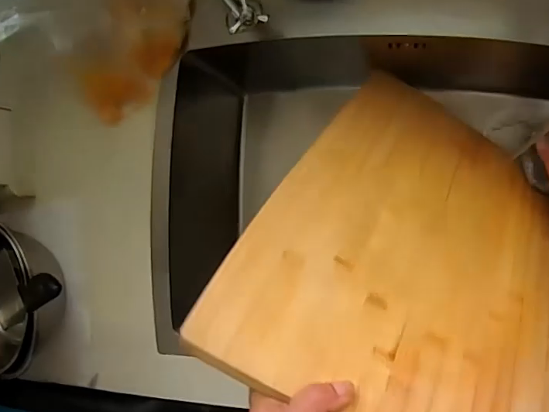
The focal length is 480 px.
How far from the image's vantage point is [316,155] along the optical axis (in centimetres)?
46.1

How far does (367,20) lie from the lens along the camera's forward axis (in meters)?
0.520

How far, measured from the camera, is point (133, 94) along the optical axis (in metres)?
0.572

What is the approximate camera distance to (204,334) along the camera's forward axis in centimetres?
31.0

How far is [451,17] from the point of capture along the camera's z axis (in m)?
0.486

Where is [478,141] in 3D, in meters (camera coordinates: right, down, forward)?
(0.261, -0.092, 0.583)

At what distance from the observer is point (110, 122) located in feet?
1.954

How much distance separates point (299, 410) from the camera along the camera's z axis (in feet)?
0.936

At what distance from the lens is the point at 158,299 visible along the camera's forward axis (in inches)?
22.62

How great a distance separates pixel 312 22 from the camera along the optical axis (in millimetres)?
541
